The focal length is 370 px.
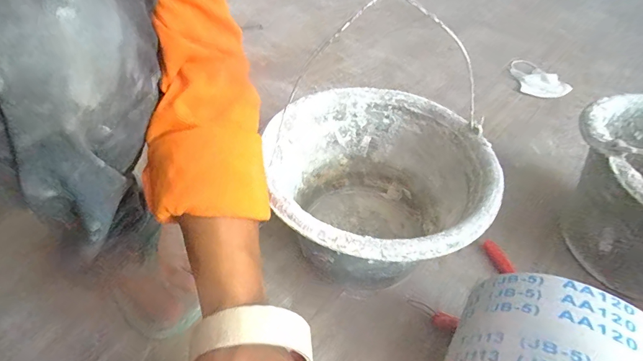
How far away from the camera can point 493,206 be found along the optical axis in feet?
1.10

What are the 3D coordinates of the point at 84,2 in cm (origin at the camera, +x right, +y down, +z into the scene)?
(-9.8, -7.4, 15.3)

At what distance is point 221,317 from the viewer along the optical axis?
0.774 ft

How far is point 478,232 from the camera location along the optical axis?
1.056 feet

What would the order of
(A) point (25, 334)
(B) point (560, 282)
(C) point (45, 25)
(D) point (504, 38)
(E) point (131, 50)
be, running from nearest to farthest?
(C) point (45, 25) → (E) point (131, 50) → (B) point (560, 282) → (A) point (25, 334) → (D) point (504, 38)

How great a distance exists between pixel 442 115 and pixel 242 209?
0.29m

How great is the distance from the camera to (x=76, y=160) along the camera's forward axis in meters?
0.22

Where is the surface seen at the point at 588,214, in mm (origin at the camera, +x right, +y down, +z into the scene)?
(314, 40, 435)

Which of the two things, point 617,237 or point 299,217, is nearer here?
point 299,217

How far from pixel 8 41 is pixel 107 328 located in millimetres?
344

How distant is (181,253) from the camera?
0.42m

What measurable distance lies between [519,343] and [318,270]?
0.23 meters

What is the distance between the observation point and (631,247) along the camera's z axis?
0.40m

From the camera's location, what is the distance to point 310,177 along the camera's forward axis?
49.8cm

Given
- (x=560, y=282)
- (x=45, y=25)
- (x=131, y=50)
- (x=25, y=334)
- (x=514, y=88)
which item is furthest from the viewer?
(x=514, y=88)

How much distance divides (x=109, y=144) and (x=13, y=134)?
50mm

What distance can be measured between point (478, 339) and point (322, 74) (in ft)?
2.20

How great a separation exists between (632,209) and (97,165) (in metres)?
0.48

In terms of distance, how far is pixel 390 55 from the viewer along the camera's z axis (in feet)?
2.92

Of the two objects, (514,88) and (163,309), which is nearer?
(163,309)

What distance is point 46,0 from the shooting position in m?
0.14

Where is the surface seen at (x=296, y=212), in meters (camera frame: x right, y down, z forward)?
(-0.021, 0.028, 0.322)

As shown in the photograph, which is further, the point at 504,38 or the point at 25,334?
the point at 504,38
